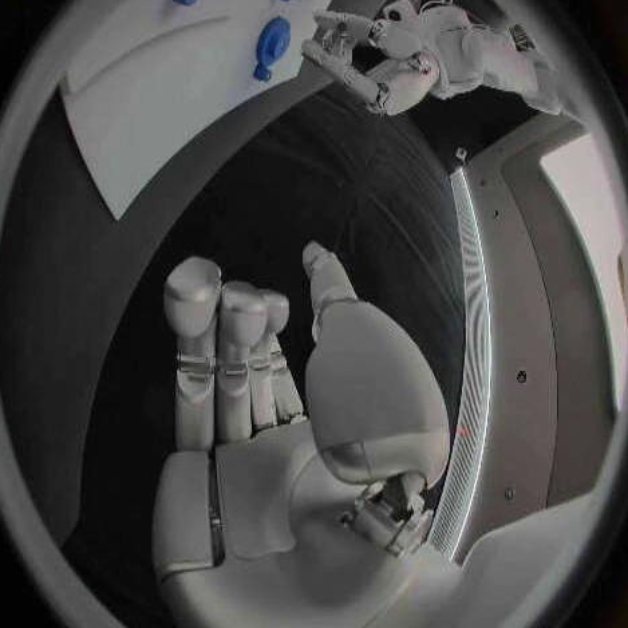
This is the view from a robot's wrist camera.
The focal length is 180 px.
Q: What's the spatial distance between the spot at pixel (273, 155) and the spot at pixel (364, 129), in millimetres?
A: Straight-line distance, the spot at pixel (273, 155) to the spot at pixel (364, 129): 870 mm.
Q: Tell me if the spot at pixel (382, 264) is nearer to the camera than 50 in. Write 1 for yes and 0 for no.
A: 1
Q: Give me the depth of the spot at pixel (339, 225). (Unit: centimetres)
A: Relative to the camera, the spot at pixel (339, 225) sits at a depth of 76.9 cm.
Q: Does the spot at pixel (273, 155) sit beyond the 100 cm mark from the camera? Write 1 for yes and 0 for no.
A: 0
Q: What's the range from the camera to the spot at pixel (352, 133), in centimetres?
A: The z-distance from the camera to the spot at pixel (352, 133) is 97.4 cm.
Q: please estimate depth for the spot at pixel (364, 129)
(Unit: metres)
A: The spot at pixel (364, 129) has a depth from the camera of 1.058 m.
